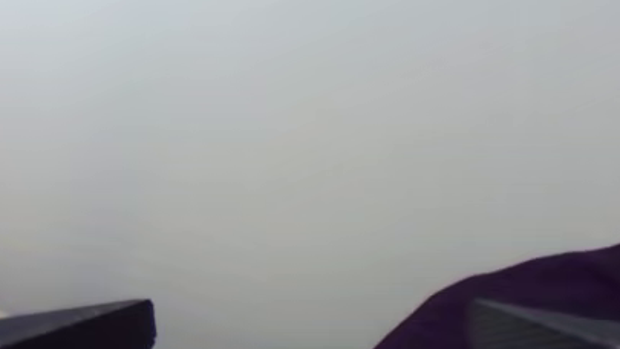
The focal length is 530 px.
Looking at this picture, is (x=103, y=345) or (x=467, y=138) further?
(x=467, y=138)

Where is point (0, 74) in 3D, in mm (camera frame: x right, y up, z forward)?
(-532, 174, 783)

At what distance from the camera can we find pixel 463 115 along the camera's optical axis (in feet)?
2.138

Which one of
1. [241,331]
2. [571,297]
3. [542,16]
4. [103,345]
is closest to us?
[103,345]

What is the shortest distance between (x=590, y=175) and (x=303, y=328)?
43.1cm

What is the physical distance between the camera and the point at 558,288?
0.375 meters

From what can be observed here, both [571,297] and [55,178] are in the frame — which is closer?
[571,297]

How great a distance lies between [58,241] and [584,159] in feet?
2.525

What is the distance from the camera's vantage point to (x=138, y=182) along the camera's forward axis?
2.392ft

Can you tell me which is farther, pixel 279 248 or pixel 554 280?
pixel 279 248

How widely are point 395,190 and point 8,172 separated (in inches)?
24.42

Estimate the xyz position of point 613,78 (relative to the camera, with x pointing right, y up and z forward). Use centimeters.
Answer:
(40.4, 12.9, 61.2)

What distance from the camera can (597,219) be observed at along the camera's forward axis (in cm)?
61.7

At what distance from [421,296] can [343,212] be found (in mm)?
150

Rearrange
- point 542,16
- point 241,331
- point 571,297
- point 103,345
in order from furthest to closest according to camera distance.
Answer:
point 241,331, point 542,16, point 571,297, point 103,345

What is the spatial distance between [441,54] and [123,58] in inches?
17.97

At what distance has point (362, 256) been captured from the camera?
0.672 m

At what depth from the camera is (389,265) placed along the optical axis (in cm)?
66.5

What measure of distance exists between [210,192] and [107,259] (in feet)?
0.639

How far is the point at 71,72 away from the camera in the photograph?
75.5cm

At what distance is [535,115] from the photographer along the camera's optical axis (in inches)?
24.96

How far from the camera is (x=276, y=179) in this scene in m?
0.694

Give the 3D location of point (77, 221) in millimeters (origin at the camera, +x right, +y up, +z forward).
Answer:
(-355, -70, 746)
